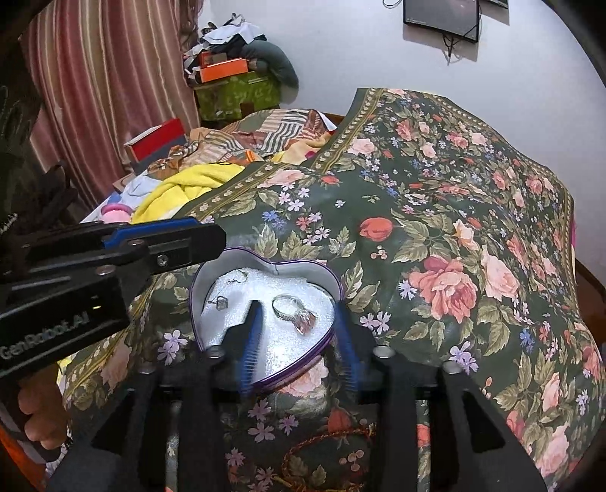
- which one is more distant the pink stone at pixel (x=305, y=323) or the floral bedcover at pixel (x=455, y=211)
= floral bedcover
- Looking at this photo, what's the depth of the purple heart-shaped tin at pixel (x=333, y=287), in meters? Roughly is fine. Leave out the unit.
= 0.15
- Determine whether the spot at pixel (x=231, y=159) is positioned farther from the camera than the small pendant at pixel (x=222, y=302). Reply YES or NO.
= YES.
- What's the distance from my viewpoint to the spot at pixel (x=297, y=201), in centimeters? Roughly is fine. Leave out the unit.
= 23
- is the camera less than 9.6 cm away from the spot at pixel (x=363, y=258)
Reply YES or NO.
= NO.
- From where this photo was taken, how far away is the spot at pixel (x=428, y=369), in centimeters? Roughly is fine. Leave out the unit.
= 6
